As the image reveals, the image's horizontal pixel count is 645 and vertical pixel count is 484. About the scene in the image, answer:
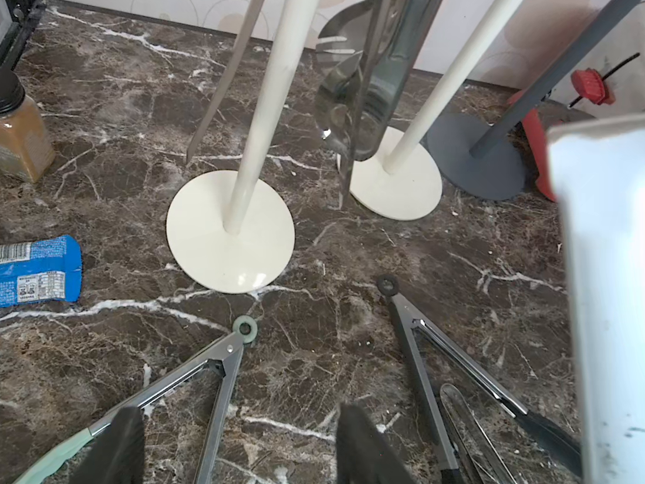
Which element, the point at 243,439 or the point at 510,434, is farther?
the point at 510,434

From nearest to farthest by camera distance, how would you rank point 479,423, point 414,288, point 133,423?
point 133,423 < point 479,423 < point 414,288

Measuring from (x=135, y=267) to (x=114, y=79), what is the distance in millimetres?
249

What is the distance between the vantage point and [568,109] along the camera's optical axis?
0.568 metres

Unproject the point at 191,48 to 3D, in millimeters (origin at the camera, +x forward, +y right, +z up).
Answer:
(514, -187, 257)

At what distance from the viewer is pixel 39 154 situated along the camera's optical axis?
34.1 cm

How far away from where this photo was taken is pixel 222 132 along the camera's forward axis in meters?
0.469

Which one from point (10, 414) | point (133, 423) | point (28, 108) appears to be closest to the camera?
point (133, 423)

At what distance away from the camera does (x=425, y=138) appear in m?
0.581

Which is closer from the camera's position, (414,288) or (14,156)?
(14,156)

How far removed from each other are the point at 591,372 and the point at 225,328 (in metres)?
0.284

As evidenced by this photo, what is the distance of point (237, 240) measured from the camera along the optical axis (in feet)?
1.342

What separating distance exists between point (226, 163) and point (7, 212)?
9.30 inches

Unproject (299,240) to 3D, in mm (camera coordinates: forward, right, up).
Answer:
(441, -29, 3)

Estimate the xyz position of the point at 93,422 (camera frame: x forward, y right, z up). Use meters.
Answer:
(0.300, -0.187, -0.138)

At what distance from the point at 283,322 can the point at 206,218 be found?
12.8 centimetres

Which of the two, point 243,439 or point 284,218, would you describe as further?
point 284,218

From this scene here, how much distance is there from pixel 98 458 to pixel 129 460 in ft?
0.033

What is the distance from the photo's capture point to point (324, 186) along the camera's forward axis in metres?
0.486

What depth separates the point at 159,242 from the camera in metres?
0.381

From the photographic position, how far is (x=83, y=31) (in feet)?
1.523

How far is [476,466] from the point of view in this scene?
1.328 feet

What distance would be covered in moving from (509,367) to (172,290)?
0.348m
